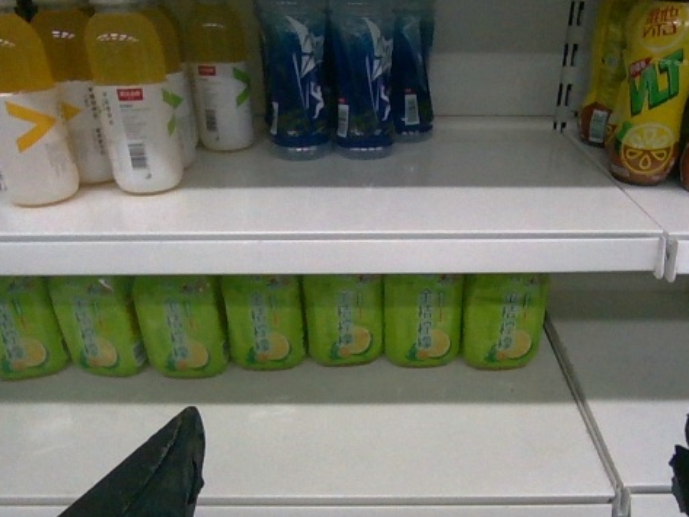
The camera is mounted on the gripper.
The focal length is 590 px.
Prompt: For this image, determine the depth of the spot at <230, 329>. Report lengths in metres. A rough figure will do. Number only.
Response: 0.71

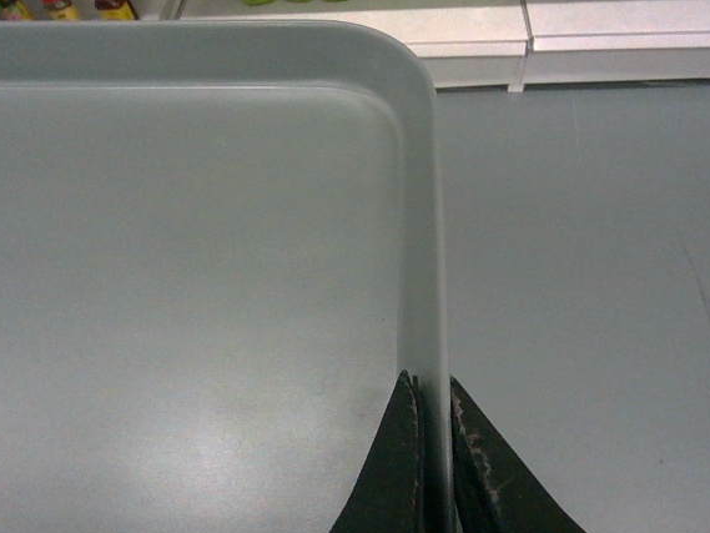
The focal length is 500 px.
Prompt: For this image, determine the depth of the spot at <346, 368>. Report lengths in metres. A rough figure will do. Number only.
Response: 0.11

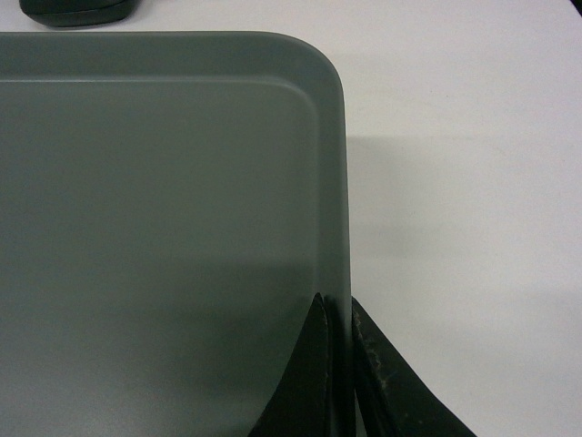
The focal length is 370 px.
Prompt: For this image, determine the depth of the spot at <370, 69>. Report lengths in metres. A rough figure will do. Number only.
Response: 0.27

